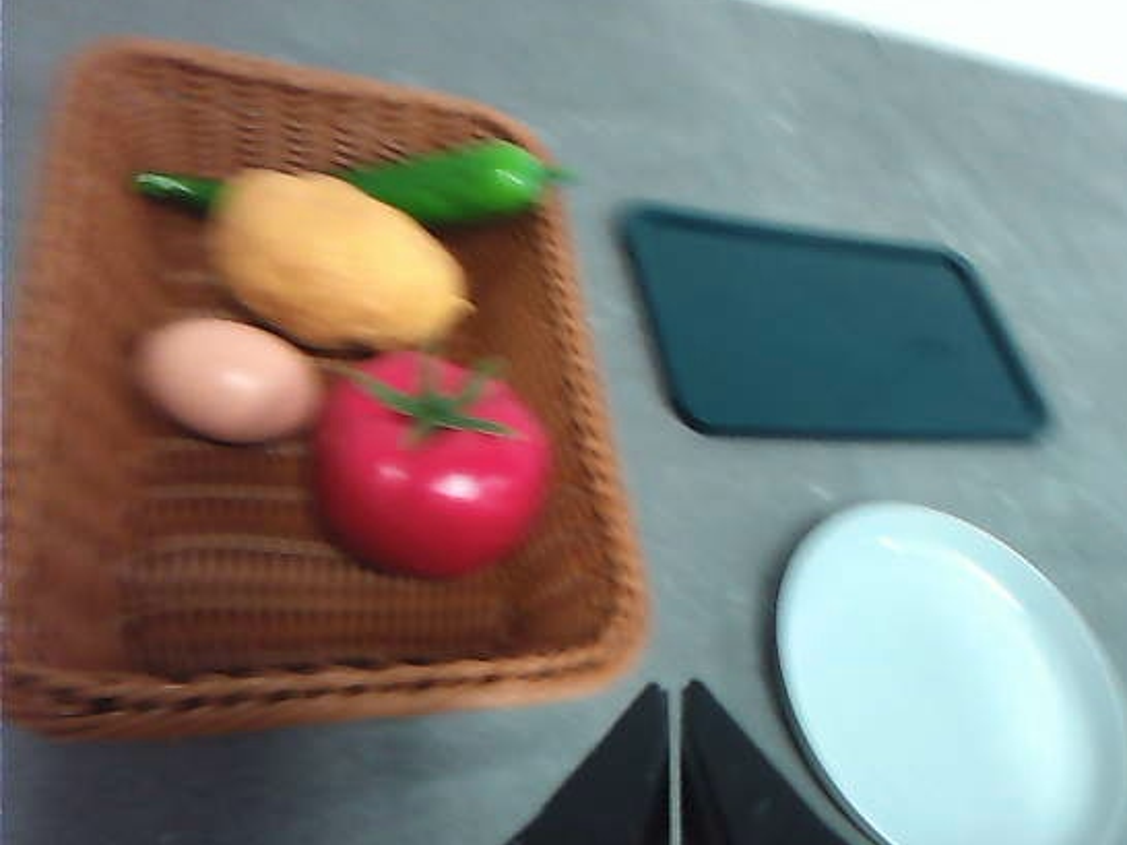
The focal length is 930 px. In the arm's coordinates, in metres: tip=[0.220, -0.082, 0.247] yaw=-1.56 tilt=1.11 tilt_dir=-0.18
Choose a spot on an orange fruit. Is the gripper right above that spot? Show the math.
Orange fruit: at (333, 261)
Going straight down, the gripper lands: below the image
Offset right in the image ~ -0.087 m
Offset up in the image ~ 0.240 m
Image right, in the arm's axes = (cos(yaw), sin(yaw)) = (cos(-1.56), sin(-1.56)) = (0.011, -1.000)
Image up, in the arm's axes = (-sin(yaw), cos(yaw)) = (1.000, 0.011)
Move = offset right * image right + offset up * image up = -0.087 * (0.011, -1.000) + 0.240 * (1.000, 0.011) = (0.239, 0.090) m
New position = tip + move = (0.220, -0.082) + (0.239, 0.090) = (0.459, 0.008) m
Length of the move = sqrt(0.239**2 + 0.090**2) = 0.255 m
Lined up (within 0.02 m)? 0.255 >= 0.02, so no
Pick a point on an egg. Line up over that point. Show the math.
Egg: at (228, 379)
Going straight down, the gripper lands: below the image
Offset right in the image ~ -0.110 m
Offset up in the image ~ 0.188 m
Image right, in the arm's axes = (cos(yaw), sin(yaw)) = (cos(-1.56), sin(-1.56)) = (0.011, -1.000)
Image up, in the arm's axes = (-sin(yaw), cos(yaw)) = (1.000, 0.011)
Move = offset right * image right + offset up * image up = -0.110 * (0.011, -1.000) + 0.188 * (1.000, 0.011) = (0.187, 0.112) m
New position = tip + move = (0.220, -0.082) + (0.187, 0.112) = (0.407, 0.030) m
Length of the move = sqrt(0.187**2 + 0.112**2) = 0.218 m
Lined up to begin with (within 0.02 m)? 0.218 >= 0.02, so no
